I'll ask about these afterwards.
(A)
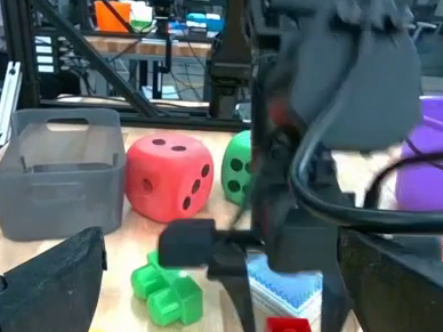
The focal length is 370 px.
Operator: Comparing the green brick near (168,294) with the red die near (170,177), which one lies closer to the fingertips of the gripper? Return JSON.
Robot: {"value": "green brick"}
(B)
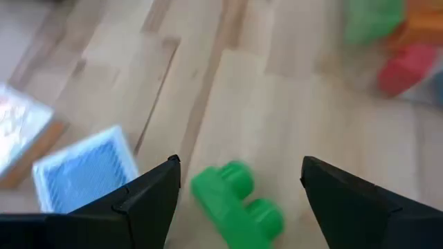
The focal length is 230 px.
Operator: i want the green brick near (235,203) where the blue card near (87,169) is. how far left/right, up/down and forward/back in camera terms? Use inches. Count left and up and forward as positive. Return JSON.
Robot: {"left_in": 4.1, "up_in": 0.7, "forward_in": 0.8}
